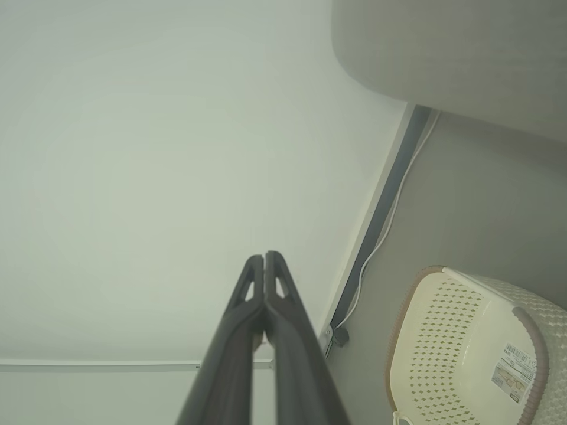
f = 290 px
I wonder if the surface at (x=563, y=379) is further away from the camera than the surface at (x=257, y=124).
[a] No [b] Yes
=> [a] No
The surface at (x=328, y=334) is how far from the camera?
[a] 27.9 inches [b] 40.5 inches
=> [b] 40.5 inches
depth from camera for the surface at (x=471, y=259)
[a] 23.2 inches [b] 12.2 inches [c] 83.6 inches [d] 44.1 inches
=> [a] 23.2 inches
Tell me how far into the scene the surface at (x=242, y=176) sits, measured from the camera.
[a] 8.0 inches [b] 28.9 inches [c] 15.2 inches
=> [b] 28.9 inches
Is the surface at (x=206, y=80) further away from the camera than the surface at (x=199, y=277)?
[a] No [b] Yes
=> [a] No
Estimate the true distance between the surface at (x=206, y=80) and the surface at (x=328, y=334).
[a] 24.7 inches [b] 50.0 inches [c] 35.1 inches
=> [c] 35.1 inches
